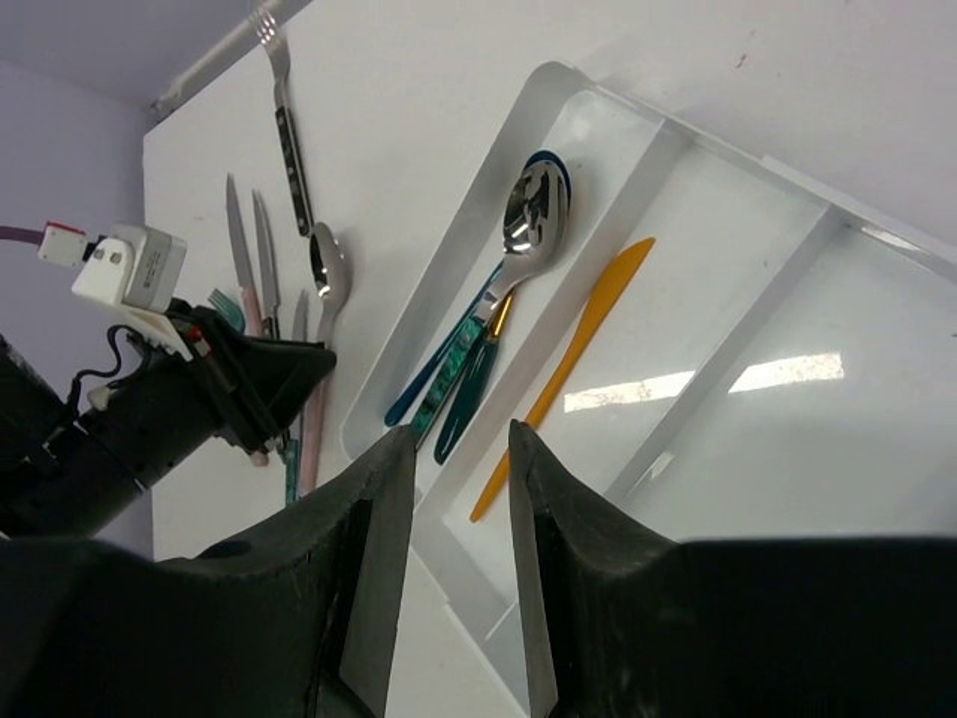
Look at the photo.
Based on the image, should the gripper go right or left to line up with the tray at (763,389)? -> right
Moving the teal handle at (470,332) toward the tray at (763,389): is that a move to the left or to the right in this view? -> right
